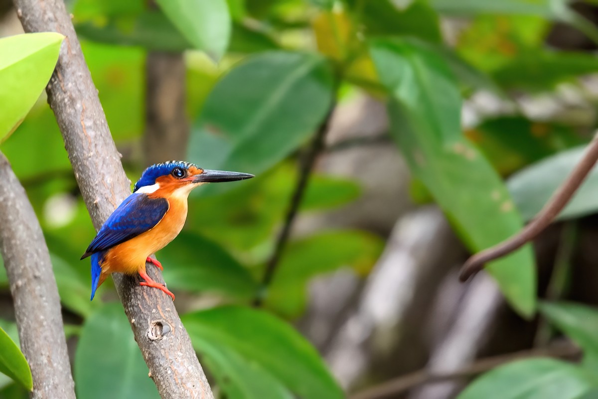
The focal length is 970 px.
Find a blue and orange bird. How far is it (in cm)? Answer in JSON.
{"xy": [149, 220], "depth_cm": 59.8}
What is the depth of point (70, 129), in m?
0.630
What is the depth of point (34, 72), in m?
0.601
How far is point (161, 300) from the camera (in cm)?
60.1
